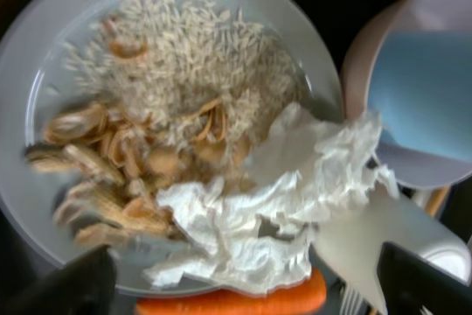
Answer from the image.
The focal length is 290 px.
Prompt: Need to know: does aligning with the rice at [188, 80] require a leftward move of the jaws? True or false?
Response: True

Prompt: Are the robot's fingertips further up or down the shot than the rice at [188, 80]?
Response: Down

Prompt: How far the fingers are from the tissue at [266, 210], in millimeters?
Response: 54mm

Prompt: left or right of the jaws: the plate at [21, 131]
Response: Left

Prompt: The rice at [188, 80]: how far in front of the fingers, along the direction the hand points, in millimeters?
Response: 82mm

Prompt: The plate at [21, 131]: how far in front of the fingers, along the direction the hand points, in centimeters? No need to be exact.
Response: 6cm

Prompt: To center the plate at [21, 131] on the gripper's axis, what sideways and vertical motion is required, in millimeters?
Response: Left 113mm / up 22mm

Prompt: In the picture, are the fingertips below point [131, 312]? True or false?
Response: False

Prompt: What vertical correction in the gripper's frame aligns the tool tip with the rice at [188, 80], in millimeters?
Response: Up 43mm

